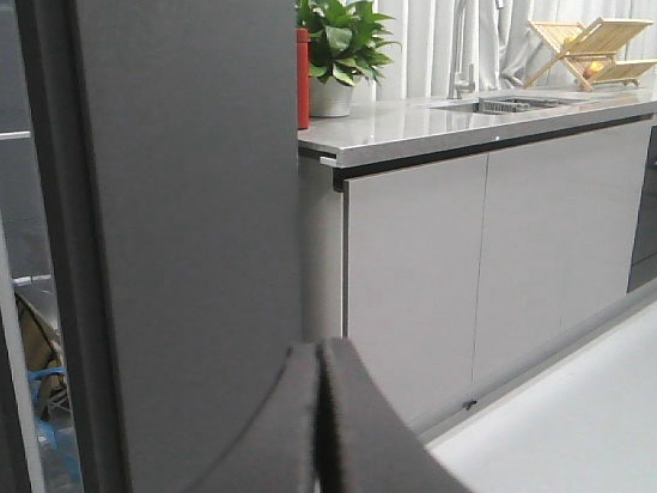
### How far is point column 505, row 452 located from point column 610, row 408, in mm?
414 millimeters

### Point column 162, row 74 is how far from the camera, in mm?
691 millimeters

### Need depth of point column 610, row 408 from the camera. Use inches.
70.1 inches

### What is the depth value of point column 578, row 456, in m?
1.588 meters

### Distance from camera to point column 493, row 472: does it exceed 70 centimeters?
yes

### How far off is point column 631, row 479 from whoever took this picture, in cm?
150.8 centimeters

